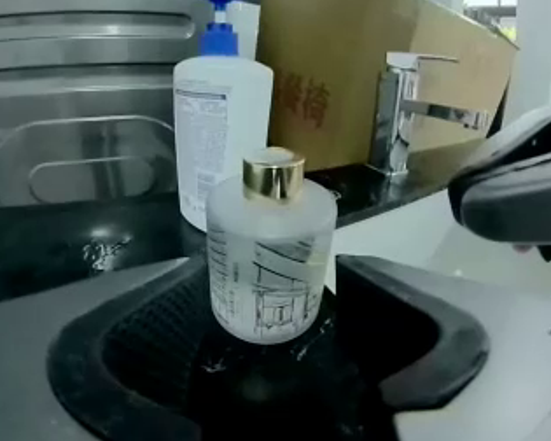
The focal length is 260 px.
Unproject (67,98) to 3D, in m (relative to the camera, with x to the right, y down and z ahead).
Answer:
(-0.368, -0.187, 0.351)

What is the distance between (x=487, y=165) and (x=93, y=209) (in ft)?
0.994

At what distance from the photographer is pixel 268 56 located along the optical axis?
1.908ft

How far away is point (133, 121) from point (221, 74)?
1.209ft

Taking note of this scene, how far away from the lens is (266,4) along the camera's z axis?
0.524 meters

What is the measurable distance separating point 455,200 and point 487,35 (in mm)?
564

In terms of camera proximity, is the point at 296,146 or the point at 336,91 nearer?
the point at 336,91

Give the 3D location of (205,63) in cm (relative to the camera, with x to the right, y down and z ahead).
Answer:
(-5.0, -10.6, 15.6)

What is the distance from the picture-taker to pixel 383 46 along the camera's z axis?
0.333m

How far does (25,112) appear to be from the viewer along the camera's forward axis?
0.326 metres

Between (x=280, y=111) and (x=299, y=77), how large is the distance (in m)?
0.111

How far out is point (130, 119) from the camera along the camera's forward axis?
42.6 cm

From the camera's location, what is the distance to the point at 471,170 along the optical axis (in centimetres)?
10.1

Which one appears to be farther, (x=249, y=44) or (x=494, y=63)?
(x=249, y=44)

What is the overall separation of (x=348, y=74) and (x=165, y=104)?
34.8 centimetres

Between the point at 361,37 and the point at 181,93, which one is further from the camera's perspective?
the point at 361,37

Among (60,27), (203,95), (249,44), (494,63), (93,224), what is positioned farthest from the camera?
(249,44)

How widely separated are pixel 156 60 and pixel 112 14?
11.4cm

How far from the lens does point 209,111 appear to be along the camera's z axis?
168 mm

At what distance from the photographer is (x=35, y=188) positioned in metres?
0.403

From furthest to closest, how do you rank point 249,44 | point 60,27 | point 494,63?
point 249,44 > point 494,63 > point 60,27

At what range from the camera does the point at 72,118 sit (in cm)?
37.4

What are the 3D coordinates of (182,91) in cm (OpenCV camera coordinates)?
(-7.0, -9.2, 17.1)
